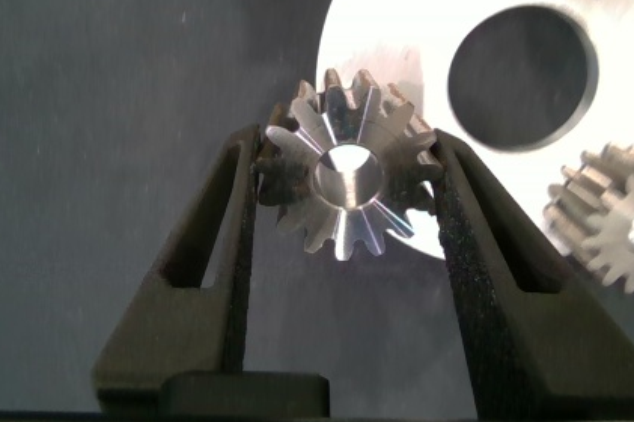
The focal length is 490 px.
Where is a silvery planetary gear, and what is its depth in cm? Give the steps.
Location: (351, 166)
Endpoints: (300, 228), (404, 99)
Size in pixels = √((404 − 300)² + (228 − 99)²) = 166 px
Actual size ≈ 3.9 cm
Distance from the camera = focal length × actual size ÷ size in pixels = 490 × 3.9 ÷ 166 = 11.5 cm
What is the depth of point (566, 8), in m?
0.159
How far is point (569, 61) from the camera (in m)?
0.167
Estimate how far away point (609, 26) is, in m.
0.160
